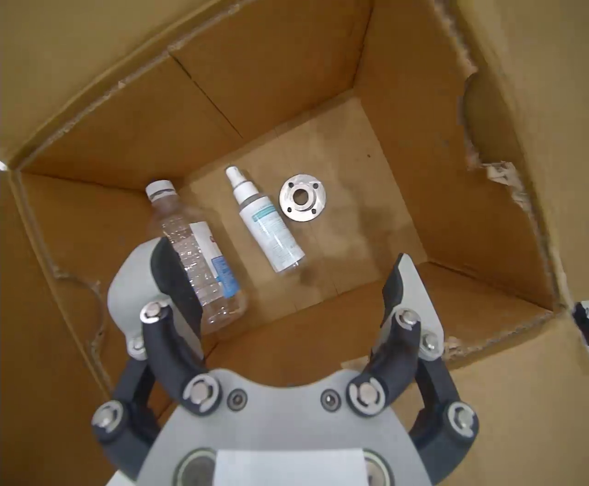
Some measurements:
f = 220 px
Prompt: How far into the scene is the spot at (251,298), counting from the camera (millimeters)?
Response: 291mm

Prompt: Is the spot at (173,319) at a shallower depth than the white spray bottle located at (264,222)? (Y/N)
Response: Y

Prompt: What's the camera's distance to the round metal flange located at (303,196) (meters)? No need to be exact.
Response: 0.27m

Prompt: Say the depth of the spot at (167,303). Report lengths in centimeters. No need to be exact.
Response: 8cm

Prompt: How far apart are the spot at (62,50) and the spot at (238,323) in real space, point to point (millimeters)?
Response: 292mm

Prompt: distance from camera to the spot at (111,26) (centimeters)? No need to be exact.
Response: 11cm

